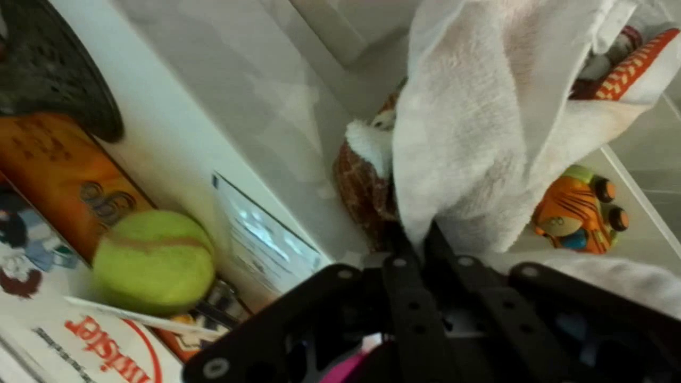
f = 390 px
### closer one? the orange toy car near (x=576, y=210) / the towel near (x=467, y=123)
towel

### Which would the camera see as farther away: the spot at pixel (x=162, y=247) or the spot at pixel (x=421, y=46)?
spot at pixel (x=162, y=247)

### Nearer to camera: the spot at pixel (x=86, y=54), or the spot at pixel (x=473, y=74)?
spot at pixel (x=473, y=74)

